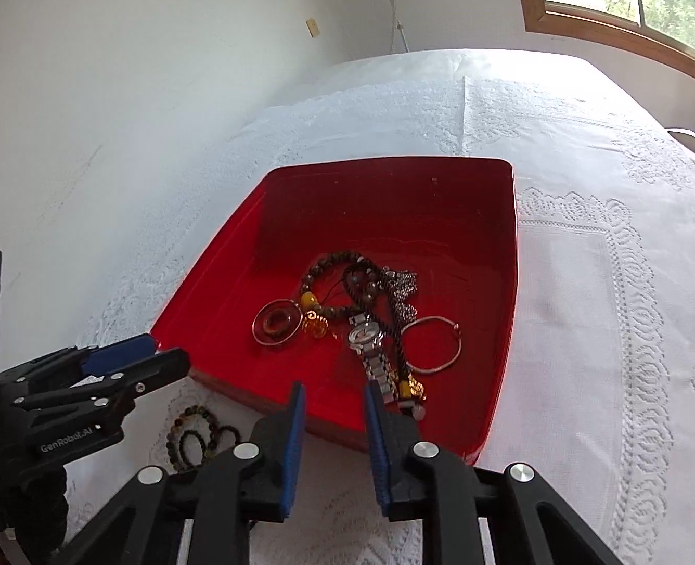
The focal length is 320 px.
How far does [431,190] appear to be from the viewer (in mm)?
283

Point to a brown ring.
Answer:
(277, 326)

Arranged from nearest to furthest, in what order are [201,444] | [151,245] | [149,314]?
[201,444] < [149,314] < [151,245]

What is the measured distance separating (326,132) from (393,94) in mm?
192

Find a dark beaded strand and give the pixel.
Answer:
(193, 432)

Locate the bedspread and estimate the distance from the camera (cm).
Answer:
[594,265], 21.5 cm

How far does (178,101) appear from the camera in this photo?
59.5 cm

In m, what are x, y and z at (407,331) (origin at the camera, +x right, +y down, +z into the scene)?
(0.045, 0.036, 0.235)

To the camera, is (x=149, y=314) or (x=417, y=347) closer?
(x=417, y=347)

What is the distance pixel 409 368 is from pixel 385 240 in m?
0.138

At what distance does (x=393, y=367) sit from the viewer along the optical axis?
8.50 inches

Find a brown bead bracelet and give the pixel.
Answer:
[328,265]

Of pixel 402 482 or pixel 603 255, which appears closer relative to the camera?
pixel 402 482

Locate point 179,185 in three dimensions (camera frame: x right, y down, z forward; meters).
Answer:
(-0.375, -0.226, 0.630)

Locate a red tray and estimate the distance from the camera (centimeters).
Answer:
(386, 203), 31.2 centimeters

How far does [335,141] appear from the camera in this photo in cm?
49.0

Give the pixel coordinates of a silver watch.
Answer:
(367,338)

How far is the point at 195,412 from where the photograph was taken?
9.40 inches

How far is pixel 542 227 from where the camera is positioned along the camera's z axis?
258 millimetres

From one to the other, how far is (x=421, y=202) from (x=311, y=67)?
44.78 inches

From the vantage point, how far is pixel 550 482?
0.134m

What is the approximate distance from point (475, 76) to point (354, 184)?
0.542 m

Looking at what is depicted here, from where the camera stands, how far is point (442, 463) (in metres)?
0.067
